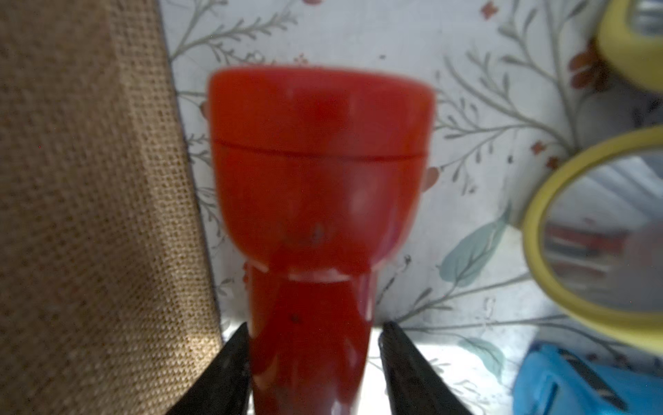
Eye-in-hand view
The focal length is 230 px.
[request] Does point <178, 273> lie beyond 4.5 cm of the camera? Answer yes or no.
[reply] Yes.
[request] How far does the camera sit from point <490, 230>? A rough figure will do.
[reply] 8 cm.
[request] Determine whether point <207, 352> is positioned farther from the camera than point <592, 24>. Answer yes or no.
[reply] Yes.
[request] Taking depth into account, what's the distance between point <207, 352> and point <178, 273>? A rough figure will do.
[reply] 4 cm.
